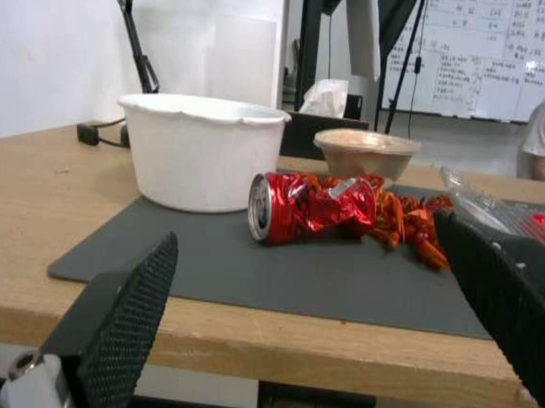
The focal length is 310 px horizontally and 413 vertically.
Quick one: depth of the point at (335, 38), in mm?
I'd say 2513 mm.
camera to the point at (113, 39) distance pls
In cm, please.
The point at (113, 39) sits about 77.5 cm away.
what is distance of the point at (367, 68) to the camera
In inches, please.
51.6 in.
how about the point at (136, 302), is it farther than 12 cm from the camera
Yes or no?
no
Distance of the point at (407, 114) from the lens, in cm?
Around 258.9 cm.
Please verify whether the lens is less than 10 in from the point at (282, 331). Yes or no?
yes
